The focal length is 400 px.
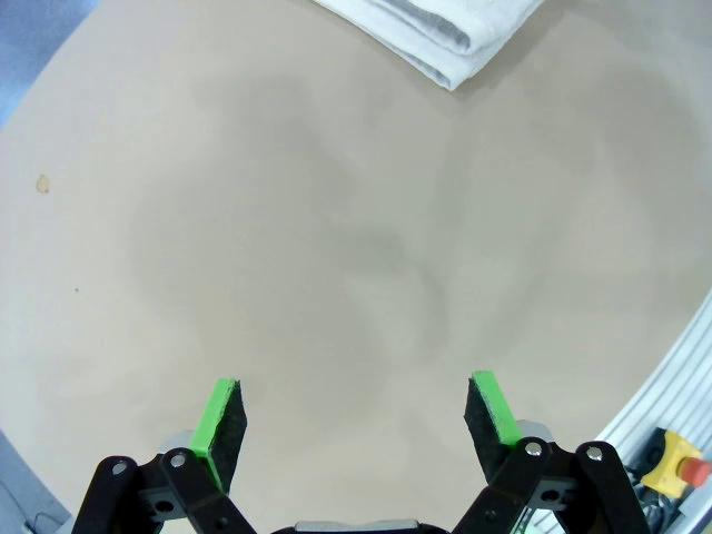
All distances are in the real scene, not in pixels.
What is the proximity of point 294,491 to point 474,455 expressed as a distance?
0.481 ft

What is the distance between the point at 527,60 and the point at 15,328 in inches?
20.16

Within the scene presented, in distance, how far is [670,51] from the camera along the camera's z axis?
25.7 centimetres

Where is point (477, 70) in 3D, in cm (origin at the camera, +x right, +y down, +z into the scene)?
(9.2, -15.2, 26.5)

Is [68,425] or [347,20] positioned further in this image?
[68,425]

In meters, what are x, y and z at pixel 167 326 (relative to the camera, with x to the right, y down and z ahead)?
(-0.142, 0.040, 0.284)

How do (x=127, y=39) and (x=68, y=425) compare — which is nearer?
(x=127, y=39)

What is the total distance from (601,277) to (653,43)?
237mm

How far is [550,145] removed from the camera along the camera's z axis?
26.8cm

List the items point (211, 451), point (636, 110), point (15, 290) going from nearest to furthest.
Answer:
1. point (211, 451)
2. point (636, 110)
3. point (15, 290)

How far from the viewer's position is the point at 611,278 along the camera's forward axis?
0.274 metres

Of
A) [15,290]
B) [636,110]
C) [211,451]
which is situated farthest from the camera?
[15,290]

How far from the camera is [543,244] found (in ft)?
0.898

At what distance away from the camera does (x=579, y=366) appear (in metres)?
0.280

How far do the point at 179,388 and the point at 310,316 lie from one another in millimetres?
122

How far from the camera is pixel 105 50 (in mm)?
268

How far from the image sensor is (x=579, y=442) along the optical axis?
0.284m

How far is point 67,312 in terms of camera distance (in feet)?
0.935

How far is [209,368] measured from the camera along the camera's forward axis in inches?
11.24

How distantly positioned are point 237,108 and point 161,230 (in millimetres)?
107

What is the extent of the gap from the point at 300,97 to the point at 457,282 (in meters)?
0.173

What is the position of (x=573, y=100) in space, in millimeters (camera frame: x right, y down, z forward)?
(172, -137, 265)
